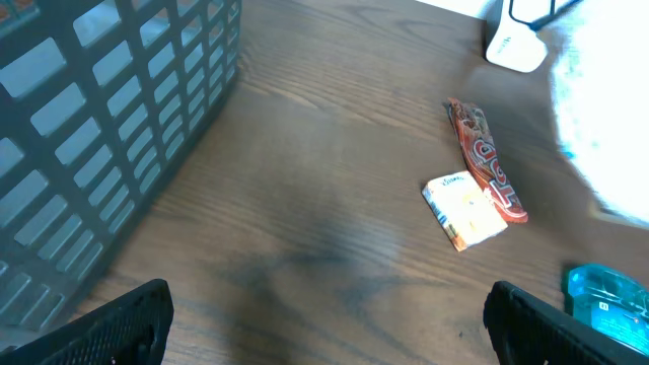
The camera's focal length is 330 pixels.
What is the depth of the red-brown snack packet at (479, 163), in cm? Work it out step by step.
Real span ≈ 3.5 cm
Edges: (469, 168), (496, 156)
Span in pixels = sqrt((496 - 469)^2 + (168 - 156)^2) = 30 px
Distance = focal length * real span / span in pixels = 330 * 3.5 / 30 = 38.5 cm
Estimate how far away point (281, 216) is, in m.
0.32
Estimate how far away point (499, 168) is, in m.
0.38
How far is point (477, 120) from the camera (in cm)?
41.7
